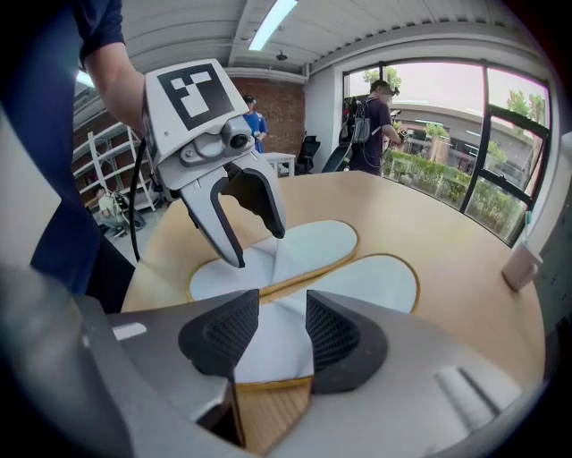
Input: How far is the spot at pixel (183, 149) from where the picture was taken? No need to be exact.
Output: 0.09 metres
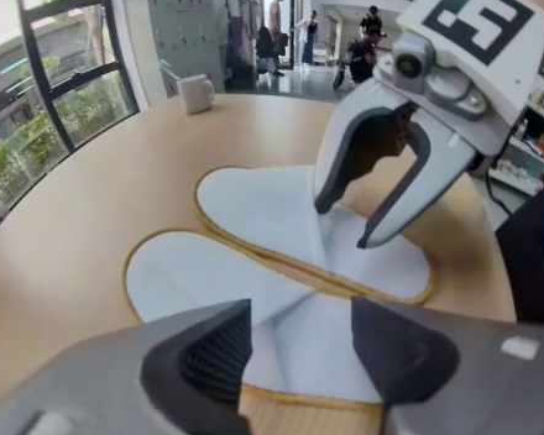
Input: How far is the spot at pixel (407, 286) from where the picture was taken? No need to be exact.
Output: 0.14 metres
